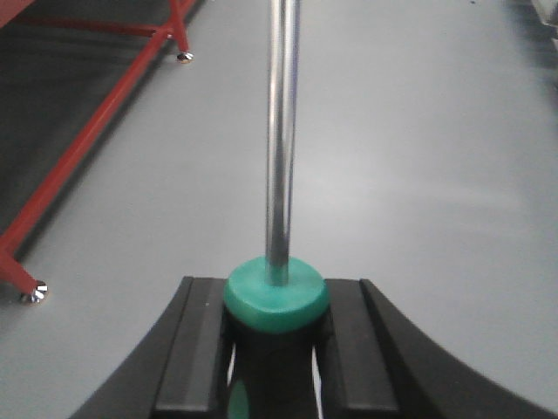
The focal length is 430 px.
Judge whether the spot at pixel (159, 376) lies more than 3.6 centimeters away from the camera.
Yes.
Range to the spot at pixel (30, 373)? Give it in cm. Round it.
The depth is 120 centimeters.
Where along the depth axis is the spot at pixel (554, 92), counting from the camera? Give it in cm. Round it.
Approximately 194 centimeters.
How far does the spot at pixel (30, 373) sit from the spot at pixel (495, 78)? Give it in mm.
Estimated: 2146 millimeters.
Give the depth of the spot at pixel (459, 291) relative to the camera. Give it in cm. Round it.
Close to 131 centimeters.
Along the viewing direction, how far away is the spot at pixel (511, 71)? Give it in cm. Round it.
Looks like 206 centimeters.
